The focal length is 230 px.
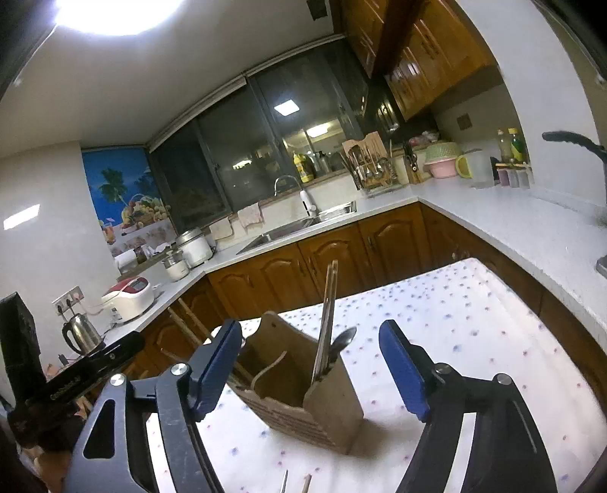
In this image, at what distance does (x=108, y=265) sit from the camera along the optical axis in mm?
1217

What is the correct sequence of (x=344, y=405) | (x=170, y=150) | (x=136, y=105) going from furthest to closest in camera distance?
(x=170, y=150) > (x=136, y=105) > (x=344, y=405)

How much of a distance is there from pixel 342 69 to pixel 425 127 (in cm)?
83.4

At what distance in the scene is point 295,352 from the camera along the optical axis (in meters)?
0.249

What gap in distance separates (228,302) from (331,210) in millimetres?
963

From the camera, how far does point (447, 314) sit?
361 mm

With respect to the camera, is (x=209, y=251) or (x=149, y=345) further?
(x=209, y=251)

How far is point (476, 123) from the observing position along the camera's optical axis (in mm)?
915

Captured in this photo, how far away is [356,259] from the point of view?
128.0cm

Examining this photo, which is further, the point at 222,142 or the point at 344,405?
the point at 222,142

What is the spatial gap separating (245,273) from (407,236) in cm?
98.6

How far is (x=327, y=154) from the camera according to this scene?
65.51 inches

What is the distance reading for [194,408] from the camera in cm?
6.3

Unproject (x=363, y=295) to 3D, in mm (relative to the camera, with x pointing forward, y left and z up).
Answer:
(554, -134, -84)

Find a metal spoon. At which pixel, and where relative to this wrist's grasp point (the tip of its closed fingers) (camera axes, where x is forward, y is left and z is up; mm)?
(342,338), offset (71, -30, -34)

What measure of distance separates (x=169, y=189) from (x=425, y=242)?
94.14 inches

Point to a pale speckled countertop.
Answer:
[531, 223]

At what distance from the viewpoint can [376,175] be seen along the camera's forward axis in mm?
1392

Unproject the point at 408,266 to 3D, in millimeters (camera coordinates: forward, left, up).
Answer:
(1238, -561, -31)
